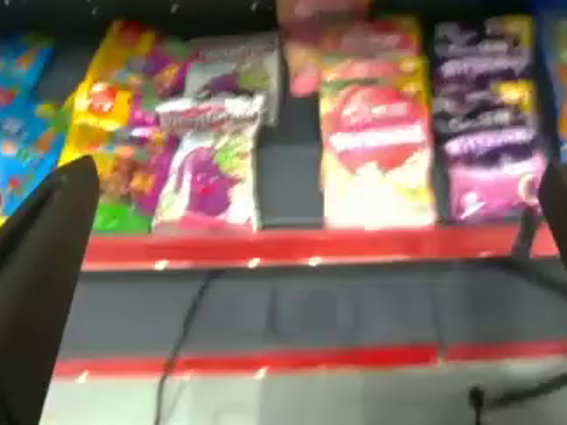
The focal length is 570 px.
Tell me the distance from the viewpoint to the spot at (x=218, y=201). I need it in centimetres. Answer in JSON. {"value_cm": 57.1}
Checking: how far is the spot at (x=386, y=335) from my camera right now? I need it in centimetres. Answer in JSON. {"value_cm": 93.0}
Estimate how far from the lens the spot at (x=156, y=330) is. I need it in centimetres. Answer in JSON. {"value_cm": 91.2}
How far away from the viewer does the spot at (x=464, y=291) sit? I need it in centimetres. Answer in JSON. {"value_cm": 95.9}
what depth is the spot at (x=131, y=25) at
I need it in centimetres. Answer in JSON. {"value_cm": 66.6}
